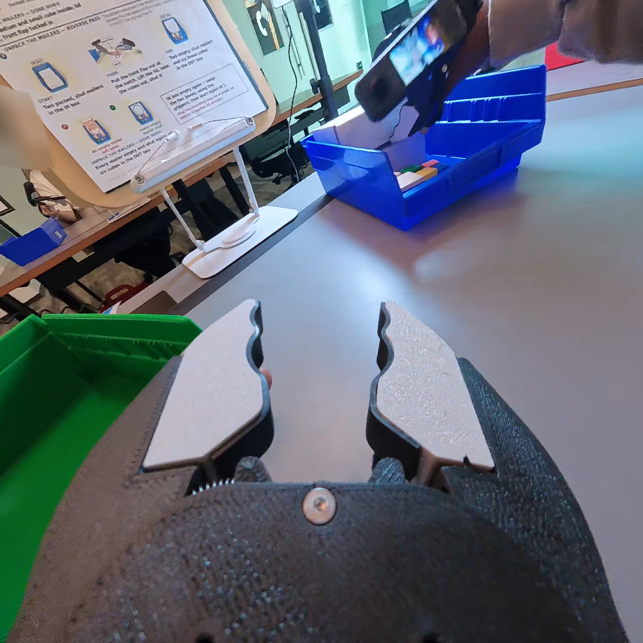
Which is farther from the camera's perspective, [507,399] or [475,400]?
[507,399]

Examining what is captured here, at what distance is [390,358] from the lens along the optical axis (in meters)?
0.091

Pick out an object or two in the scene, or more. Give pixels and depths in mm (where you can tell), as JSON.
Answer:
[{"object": "cubes", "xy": [423, 172]}, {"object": "green bin", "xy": [87, 334], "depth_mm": 280}, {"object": "grey table", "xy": [452, 313], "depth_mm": 240}, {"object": "held mailer", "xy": [362, 130], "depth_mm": 417}, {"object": "blue bin", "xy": [365, 174], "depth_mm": 350}, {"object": "white stand", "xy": [240, 240], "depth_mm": 515}]

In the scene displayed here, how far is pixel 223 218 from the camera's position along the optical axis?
2.053m

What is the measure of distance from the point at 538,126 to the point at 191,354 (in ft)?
1.486

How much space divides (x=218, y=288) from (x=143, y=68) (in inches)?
12.34

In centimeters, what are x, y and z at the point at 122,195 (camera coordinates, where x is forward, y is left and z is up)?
(37.9, 27.9, 17.7)

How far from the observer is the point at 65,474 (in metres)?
0.262

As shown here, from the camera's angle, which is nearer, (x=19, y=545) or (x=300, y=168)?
(x=19, y=545)

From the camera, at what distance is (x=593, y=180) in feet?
0.976

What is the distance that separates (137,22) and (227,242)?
0.305m

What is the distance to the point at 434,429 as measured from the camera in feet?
0.223

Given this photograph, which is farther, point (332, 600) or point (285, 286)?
point (285, 286)

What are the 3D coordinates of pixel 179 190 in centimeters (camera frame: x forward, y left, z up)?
(119.6, 63.2, 58.3)

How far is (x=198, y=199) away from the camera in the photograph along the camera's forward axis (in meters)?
1.494

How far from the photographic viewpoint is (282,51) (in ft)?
13.639

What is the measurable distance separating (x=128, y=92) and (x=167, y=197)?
13.2 cm

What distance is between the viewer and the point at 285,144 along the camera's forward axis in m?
2.308
